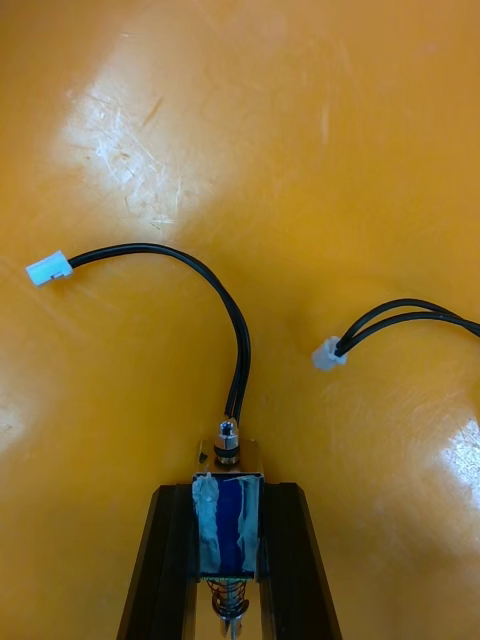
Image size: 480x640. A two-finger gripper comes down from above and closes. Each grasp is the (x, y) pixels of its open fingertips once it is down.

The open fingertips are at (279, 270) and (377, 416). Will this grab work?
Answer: Yes

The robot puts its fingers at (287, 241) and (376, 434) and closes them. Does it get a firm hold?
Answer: Yes

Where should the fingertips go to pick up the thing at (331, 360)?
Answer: [[303, 271], [384, 397]]

